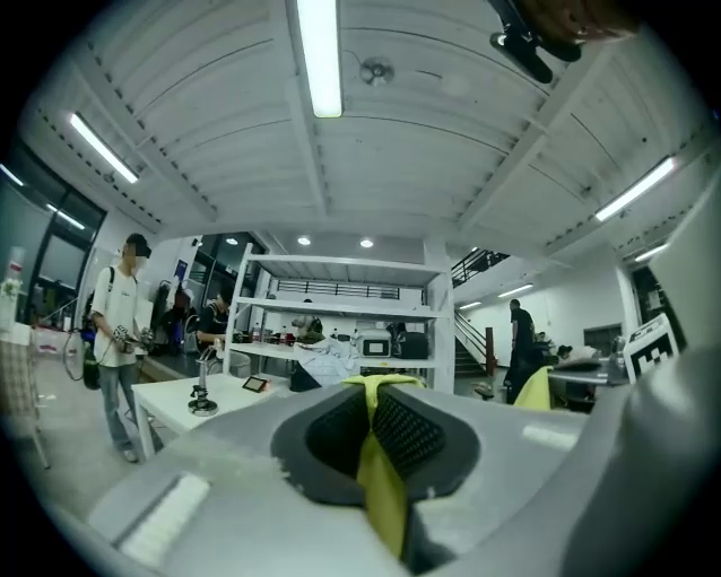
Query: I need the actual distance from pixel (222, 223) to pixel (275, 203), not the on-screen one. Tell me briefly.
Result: roughly 3.2 ft
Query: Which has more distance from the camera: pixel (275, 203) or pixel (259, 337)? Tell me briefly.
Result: Pixel (275, 203) is deeper.
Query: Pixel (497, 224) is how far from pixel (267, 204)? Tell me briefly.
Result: It's about 11.0 ft.
